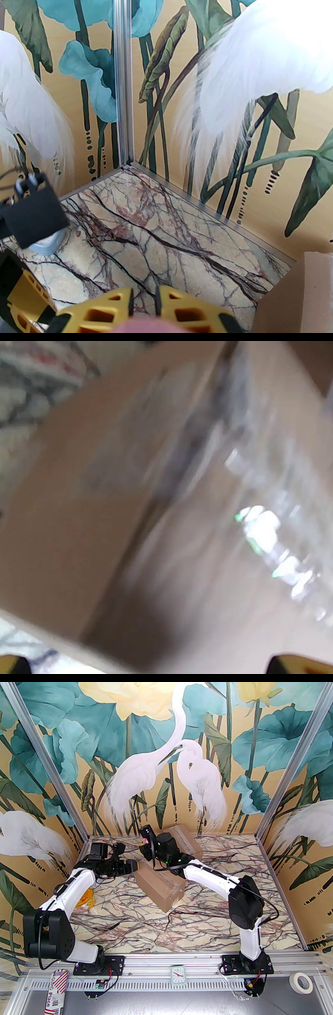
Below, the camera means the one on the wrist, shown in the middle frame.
The estimated depth of pixel x=19, y=524 from the camera is 166 mm.
The distance from the camera to pixel x=162, y=473 is 107 mm.
The range from the camera to pixel x=38, y=353 is 255 mm.
The estimated depth of pixel x=180, y=618 from the camera is 104 mm.
Pixel x=205, y=353 lies at a distance from pixel x=8, y=342 of about 170 mm.
